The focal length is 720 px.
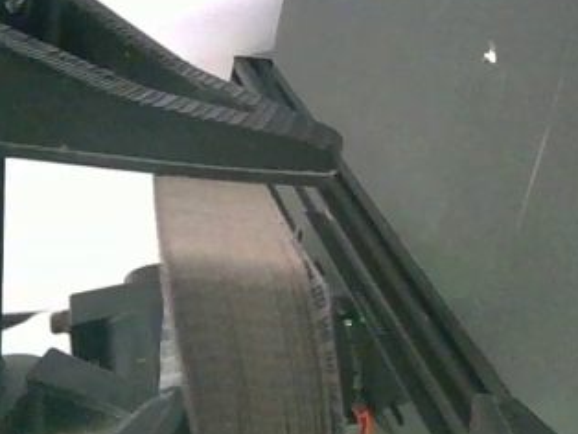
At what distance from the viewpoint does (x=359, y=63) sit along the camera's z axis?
0.412 meters

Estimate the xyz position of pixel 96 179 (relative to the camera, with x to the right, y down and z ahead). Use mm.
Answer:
(-172, -34, 651)

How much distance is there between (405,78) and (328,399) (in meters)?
0.297

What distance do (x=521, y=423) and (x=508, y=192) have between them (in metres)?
0.222

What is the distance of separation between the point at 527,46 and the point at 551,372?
12.6cm

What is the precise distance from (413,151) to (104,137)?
273 mm

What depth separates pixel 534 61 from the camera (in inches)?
10.76

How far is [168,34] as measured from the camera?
589 mm

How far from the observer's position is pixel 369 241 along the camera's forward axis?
1.274 feet

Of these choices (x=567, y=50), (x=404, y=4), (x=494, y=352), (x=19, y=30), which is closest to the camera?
(x=19, y=30)

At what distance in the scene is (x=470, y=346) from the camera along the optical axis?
318 millimetres

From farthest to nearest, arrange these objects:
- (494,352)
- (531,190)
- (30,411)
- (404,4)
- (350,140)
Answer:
1. (350,140)
2. (404,4)
3. (494,352)
4. (531,190)
5. (30,411)

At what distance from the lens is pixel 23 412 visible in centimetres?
16.0

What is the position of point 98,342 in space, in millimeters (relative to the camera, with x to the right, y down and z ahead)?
(-87, 58, 338)

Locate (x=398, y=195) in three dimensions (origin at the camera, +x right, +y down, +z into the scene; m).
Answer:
(0.057, -0.011, 0.374)

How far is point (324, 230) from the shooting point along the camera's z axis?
0.431 metres

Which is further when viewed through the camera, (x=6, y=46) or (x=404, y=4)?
(x=404, y=4)

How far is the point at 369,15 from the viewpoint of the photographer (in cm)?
39.8

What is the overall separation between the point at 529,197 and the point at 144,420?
22.7 centimetres

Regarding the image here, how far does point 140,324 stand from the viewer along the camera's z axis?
1.114ft

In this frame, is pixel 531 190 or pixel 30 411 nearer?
pixel 30 411

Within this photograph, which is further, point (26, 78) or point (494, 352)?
point (494, 352)

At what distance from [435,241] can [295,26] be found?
22.2cm
